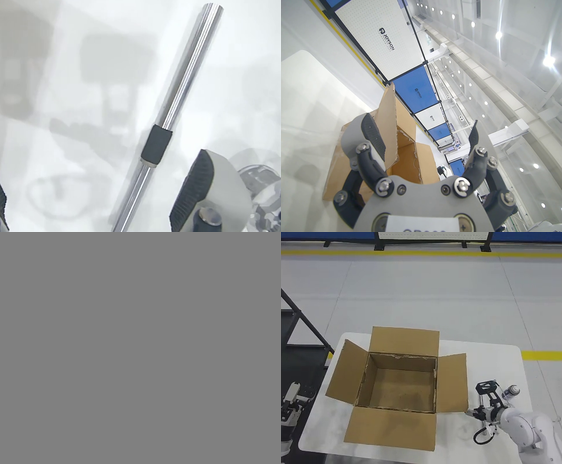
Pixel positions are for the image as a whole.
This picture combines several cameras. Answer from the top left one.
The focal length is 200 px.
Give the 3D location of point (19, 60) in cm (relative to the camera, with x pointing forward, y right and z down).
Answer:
(19.3, -12.2, -5.6)

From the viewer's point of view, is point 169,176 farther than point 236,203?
Yes

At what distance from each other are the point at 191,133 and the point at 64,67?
0.136 metres

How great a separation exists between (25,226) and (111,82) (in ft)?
0.656

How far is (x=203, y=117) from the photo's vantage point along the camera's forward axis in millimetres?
194

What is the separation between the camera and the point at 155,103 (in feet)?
0.637

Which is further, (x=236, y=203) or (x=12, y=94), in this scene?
(x=12, y=94)

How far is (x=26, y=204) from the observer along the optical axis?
8.25 inches

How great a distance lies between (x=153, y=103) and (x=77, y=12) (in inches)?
4.30

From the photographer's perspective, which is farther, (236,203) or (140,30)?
(140,30)

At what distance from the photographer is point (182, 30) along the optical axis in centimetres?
18.7

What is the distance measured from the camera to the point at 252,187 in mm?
170

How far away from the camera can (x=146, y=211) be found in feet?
0.674

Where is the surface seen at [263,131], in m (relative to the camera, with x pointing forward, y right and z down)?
(0.195, 0.107, 0.015)

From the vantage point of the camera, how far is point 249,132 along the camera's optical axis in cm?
19.5

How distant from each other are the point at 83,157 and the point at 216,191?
0.492ft

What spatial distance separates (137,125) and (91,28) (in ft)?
0.326

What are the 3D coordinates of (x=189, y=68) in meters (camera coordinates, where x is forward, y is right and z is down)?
(0.180, 0.039, -0.037)

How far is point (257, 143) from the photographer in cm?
19.6

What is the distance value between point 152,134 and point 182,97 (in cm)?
4.0

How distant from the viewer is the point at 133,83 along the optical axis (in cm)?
19.3
